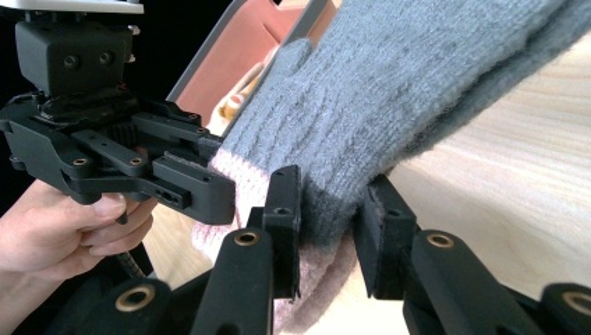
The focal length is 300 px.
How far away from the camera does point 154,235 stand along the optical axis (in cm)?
46.6

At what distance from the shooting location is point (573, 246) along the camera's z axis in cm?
16.7

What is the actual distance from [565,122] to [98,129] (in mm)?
286

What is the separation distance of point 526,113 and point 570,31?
0.545 feet

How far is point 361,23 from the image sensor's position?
119mm

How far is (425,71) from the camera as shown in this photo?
86 mm

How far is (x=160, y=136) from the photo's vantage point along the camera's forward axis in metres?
0.185

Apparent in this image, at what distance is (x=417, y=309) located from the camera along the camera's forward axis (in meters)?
0.069

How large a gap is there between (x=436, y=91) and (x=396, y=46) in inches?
0.89

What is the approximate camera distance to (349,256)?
10.6cm

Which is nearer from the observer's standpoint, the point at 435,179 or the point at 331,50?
the point at 331,50

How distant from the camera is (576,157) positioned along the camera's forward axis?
0.183 m

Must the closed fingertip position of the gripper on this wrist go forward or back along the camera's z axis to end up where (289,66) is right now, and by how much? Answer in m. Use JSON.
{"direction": "forward", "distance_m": 0.025}

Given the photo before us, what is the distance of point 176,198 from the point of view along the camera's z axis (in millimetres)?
140

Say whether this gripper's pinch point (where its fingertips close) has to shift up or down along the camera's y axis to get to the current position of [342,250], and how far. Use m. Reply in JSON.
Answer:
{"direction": "down", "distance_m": 0.022}

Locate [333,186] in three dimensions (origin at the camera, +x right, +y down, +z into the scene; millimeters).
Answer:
(12, 6, 93)

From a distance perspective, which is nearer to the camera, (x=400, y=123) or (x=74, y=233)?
(x=400, y=123)

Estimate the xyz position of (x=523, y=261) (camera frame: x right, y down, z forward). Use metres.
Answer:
(0.134, 0.056, 0.177)

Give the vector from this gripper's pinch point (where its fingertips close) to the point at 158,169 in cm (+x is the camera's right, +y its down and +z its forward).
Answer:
(-7.3, -0.6, 3.0)

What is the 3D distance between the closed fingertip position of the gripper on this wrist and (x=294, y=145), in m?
0.018

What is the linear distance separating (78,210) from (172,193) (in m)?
0.069

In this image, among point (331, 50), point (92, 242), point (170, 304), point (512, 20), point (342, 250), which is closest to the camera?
point (170, 304)

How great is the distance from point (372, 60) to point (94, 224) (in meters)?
0.171

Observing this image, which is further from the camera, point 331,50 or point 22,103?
point 22,103

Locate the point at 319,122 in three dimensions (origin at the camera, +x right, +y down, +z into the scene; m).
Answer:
(0.009, -0.016, 0.109)

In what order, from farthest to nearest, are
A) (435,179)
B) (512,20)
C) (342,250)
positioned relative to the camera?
(435,179) > (342,250) > (512,20)

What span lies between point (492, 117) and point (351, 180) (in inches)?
7.49
